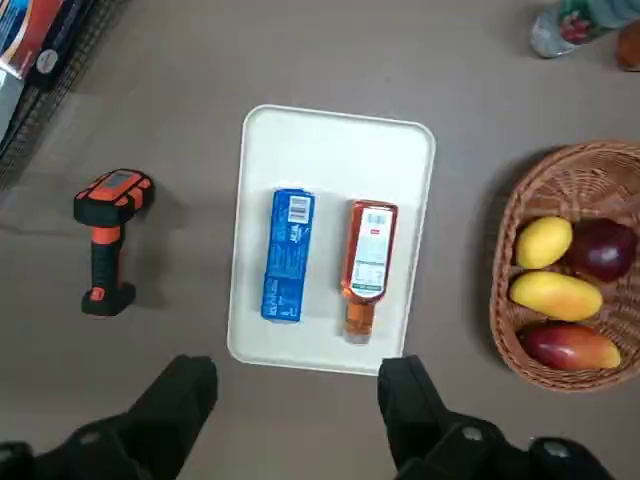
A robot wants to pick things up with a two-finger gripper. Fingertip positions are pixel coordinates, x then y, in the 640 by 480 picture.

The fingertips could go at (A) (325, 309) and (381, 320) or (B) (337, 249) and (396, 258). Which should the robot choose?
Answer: B

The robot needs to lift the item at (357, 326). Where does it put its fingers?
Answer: [[335, 270], [391, 277]]

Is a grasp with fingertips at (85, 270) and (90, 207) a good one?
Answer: No

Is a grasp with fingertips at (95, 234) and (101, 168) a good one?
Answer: Yes

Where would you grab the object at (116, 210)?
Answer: [[75, 189], [143, 211]]

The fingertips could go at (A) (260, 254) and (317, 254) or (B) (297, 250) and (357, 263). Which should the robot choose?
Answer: A

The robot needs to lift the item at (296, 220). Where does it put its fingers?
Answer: [[262, 250], [315, 257]]

